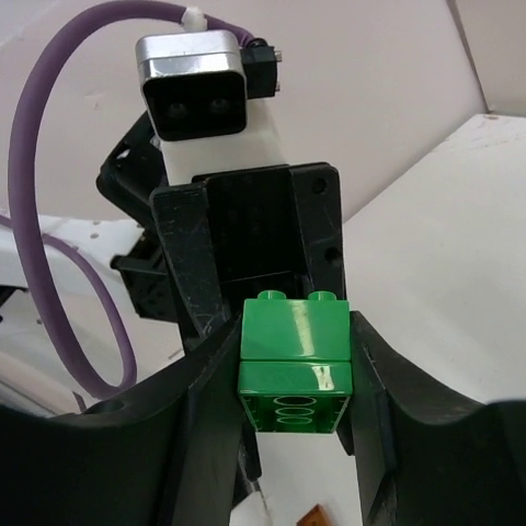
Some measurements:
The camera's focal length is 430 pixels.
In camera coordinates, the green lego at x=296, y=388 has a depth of 12 cm.
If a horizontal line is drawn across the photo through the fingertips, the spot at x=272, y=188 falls above it.
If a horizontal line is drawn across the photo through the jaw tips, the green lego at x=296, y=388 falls below it.
